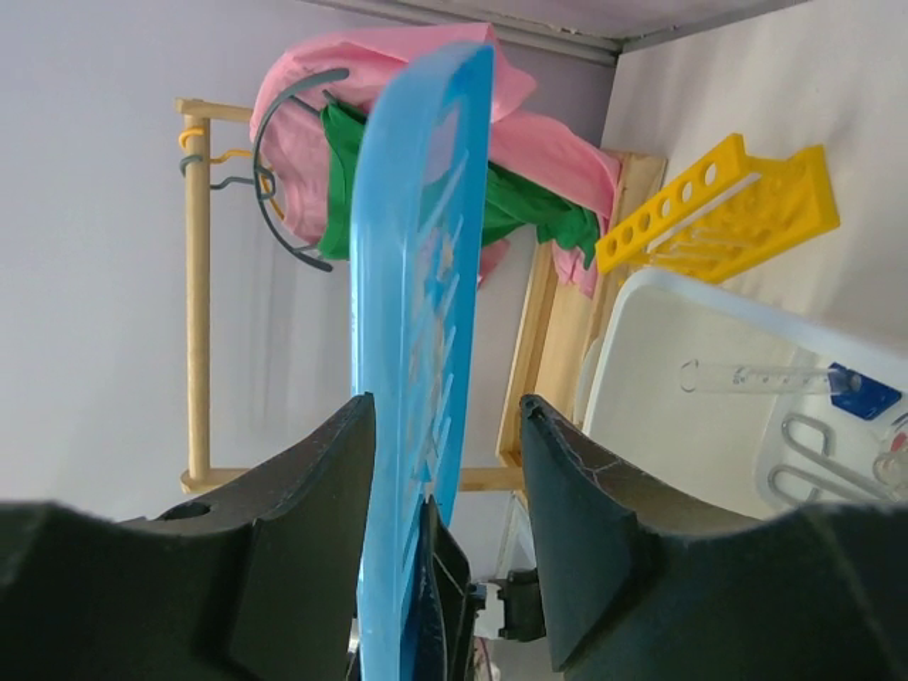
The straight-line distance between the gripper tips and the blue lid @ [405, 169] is 6.4 centimeters.
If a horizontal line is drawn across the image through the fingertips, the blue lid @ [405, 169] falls above it.
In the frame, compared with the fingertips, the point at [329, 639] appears lower.
